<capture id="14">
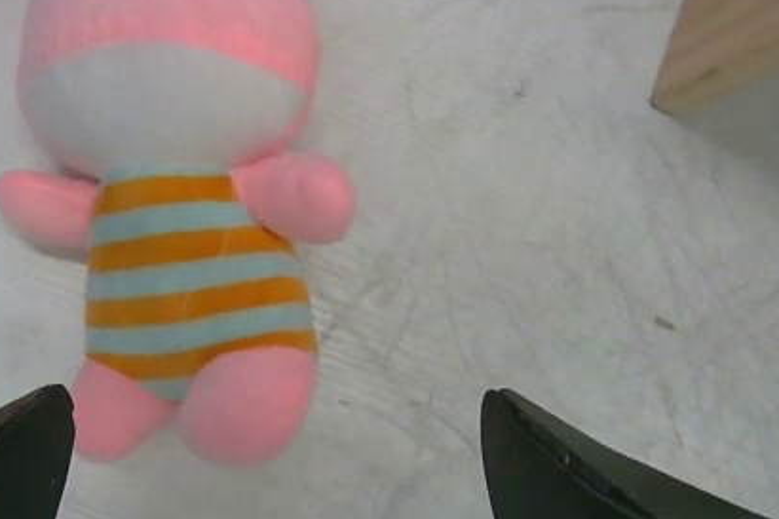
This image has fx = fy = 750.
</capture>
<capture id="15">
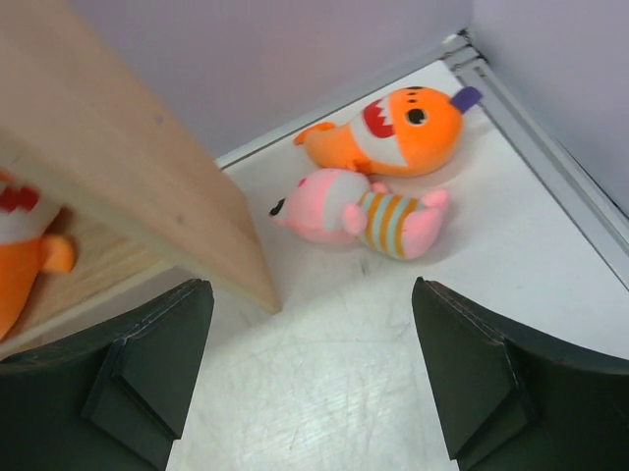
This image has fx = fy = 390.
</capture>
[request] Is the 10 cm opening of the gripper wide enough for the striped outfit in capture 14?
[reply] Yes.
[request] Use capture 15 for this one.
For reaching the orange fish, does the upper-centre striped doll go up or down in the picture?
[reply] up
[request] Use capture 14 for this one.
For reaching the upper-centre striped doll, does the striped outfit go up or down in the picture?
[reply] up
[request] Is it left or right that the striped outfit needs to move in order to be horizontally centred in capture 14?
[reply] right
